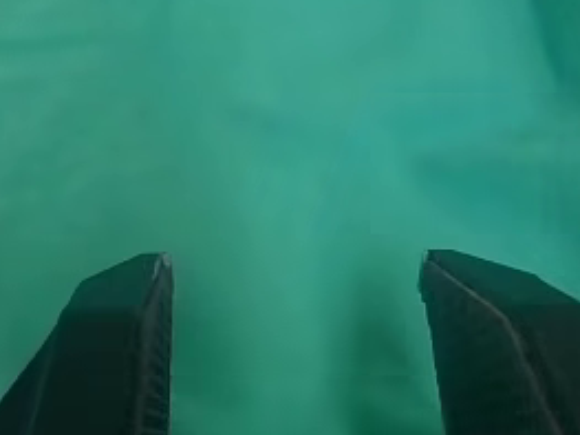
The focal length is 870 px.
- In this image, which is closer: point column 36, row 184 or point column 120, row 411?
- Point column 120, row 411
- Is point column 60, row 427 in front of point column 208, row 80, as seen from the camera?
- Yes
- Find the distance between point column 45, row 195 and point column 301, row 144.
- 3.7 centimeters
